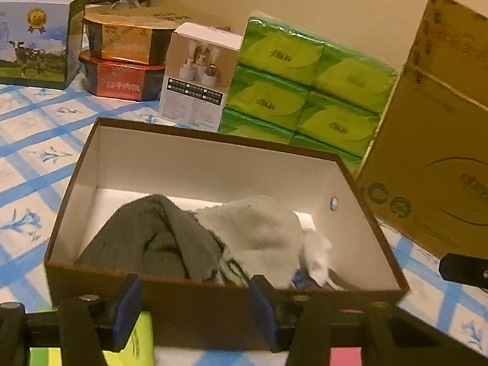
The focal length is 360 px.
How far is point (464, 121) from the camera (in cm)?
42.6
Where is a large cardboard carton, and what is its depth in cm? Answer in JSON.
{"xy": [126, 161], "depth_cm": 48.8}
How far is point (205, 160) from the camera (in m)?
0.489
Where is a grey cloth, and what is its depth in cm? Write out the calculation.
Location: (153, 238)
Endpoints: (101, 228), (218, 243)
Apparent size = sqrt((218 - 101)^2 + (243 - 228)^2) = 118 px
Real size: about 13.8 cm
Depth = focal length * real size / apparent size = 360 * 13.8 / 118 = 42.1 cm
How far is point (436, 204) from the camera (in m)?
0.506
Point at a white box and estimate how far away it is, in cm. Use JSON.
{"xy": [202, 58], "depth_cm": 62.4}
